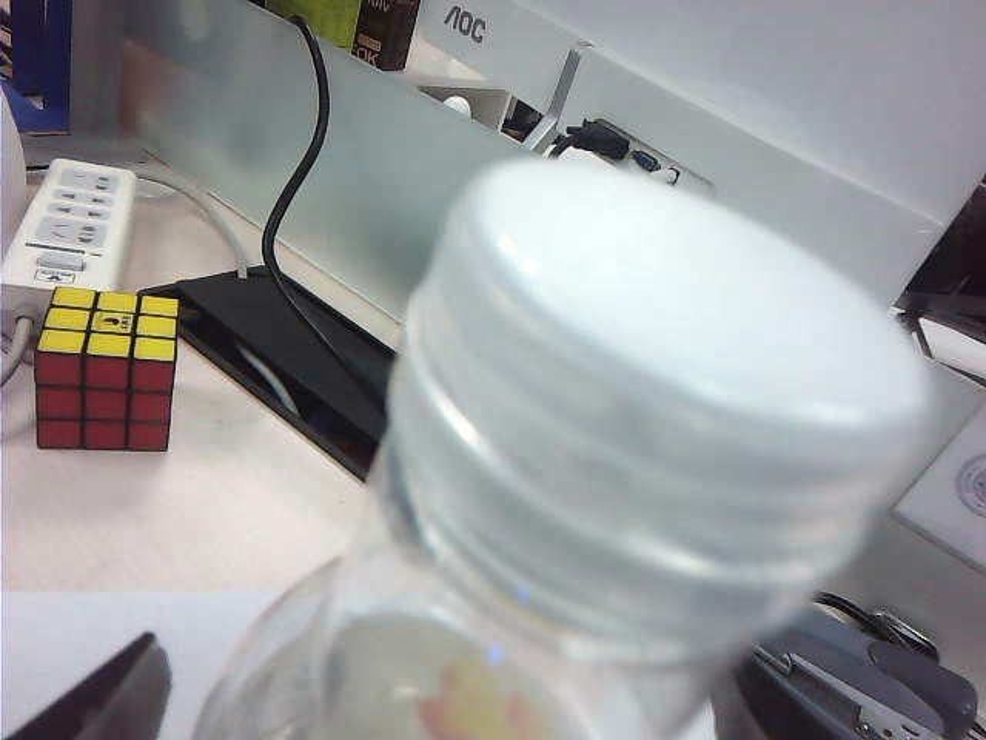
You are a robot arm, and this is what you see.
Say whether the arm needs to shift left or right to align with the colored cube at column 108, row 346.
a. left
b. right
a.
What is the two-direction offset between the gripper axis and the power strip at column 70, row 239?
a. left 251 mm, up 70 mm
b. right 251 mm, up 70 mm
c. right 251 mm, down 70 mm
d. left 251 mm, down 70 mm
d.
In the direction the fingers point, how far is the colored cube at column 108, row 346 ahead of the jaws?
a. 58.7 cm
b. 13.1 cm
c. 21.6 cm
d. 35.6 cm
c.
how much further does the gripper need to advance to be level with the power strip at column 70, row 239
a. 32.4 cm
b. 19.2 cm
a.
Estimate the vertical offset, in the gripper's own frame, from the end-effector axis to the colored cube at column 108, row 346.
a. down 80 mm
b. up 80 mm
a.
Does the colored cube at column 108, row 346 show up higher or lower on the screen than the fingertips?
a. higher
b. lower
a.
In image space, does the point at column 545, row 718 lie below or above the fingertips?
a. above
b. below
b.
